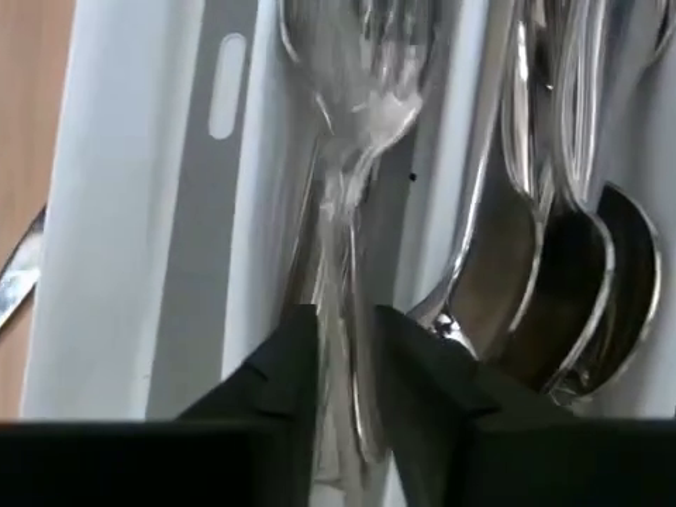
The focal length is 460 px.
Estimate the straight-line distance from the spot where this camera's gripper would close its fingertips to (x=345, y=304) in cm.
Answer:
4.5

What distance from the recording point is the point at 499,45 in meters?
0.136

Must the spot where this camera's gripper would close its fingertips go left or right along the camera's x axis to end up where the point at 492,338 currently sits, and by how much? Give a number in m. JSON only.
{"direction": "right", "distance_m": 0.040}

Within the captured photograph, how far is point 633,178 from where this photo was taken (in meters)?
0.134

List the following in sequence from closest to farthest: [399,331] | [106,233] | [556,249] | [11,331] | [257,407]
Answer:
[257,407]
[399,331]
[556,249]
[106,233]
[11,331]

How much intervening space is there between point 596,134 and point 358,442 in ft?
0.391

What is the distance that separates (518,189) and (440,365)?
0.077 meters

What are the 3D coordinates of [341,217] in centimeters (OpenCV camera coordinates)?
(0.1, -1.2, 15.3)

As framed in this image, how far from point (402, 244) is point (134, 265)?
0.102 m

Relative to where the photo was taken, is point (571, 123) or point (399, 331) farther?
point (571, 123)

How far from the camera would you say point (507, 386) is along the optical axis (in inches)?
2.75

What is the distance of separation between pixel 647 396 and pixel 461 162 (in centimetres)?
7.8

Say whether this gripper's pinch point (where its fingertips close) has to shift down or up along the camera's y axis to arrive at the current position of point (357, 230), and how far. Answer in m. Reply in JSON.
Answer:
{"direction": "up", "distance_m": 0.026}

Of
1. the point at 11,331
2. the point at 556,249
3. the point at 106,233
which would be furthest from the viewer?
the point at 11,331

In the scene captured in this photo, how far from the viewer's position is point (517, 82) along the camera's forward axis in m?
0.136

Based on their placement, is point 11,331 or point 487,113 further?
point 11,331

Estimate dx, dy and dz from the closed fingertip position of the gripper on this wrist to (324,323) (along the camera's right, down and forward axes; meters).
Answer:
(-0.006, 0.005, 0.048)

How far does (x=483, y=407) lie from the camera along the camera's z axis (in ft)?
0.208

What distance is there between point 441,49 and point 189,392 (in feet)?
0.495

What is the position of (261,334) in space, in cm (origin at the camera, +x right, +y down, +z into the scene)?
(-2.7, 2.8, 15.7)

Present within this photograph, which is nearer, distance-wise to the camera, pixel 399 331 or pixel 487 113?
pixel 399 331

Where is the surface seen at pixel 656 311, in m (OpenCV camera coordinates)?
(0.081, 0.015, 0.123)

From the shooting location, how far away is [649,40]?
13.4cm

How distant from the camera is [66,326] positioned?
0.479 feet

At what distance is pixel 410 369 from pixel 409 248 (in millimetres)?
75

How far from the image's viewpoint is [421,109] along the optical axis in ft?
0.478

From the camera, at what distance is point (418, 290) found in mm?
134
